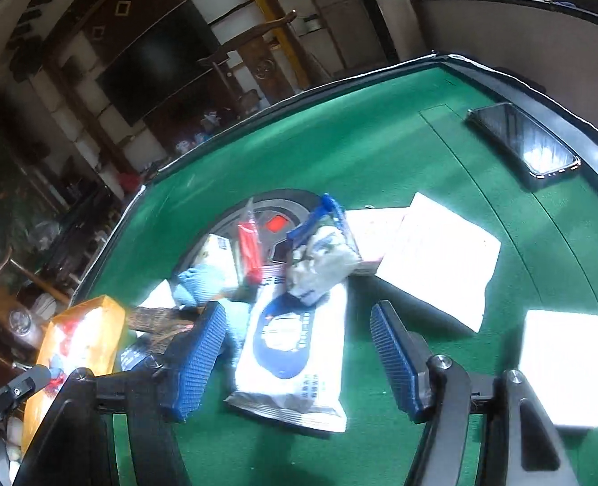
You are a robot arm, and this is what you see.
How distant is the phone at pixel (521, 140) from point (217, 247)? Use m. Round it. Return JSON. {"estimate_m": 0.33}
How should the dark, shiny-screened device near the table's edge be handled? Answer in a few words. Grip gently by its sides; don't drop it.
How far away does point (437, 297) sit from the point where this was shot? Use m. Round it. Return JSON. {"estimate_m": 0.15}
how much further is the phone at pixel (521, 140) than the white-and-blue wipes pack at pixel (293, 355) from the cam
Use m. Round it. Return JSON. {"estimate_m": 0.04}
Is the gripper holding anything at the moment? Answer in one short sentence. No, the gripper isn't holding anything.
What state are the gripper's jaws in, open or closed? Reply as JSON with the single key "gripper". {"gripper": "open"}
